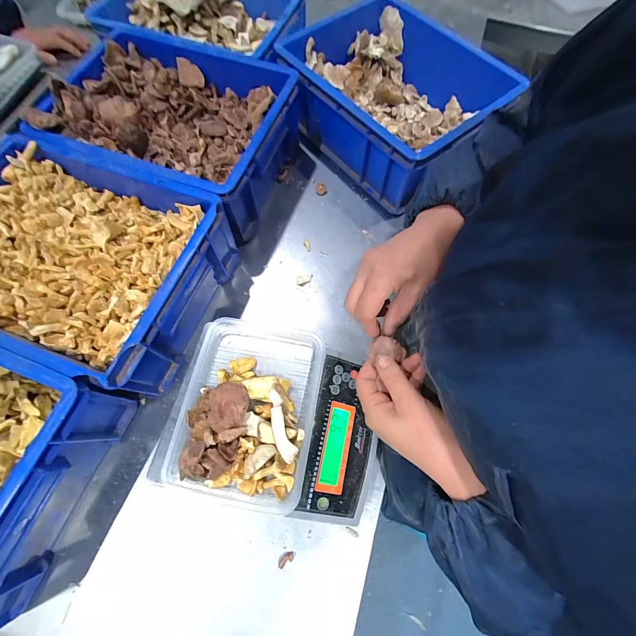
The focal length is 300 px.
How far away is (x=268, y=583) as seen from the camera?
352mm

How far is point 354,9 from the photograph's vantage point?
55.7 centimetres

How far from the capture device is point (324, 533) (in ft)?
1.201

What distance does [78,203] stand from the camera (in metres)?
0.431

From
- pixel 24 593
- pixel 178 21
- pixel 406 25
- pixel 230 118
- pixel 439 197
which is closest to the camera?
pixel 439 197

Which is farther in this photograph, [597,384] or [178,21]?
[178,21]

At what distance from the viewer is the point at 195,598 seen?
34.5 centimetres

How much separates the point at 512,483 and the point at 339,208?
19.35 inches

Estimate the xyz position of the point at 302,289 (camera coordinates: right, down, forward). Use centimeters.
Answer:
(-2.4, -4.7, 48.6)

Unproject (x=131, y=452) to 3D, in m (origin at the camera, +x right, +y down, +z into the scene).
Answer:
(-0.248, 0.178, 0.399)

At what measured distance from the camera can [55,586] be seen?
34.4 centimetres

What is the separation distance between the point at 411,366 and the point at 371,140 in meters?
0.364

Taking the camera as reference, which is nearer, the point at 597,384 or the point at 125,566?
the point at 597,384

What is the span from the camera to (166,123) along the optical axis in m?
0.503

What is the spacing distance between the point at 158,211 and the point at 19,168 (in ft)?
0.653

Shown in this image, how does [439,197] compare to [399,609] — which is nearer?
[439,197]

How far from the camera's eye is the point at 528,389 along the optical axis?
0.156 meters

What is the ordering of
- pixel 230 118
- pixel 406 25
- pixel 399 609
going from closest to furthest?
pixel 230 118
pixel 406 25
pixel 399 609

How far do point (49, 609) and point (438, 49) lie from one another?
3.601ft

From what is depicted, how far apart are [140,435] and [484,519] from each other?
40.8 cm

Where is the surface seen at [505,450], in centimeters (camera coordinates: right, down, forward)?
(10.2, 7.2, 16.3)

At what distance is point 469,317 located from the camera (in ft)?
0.635

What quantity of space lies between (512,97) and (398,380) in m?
0.499
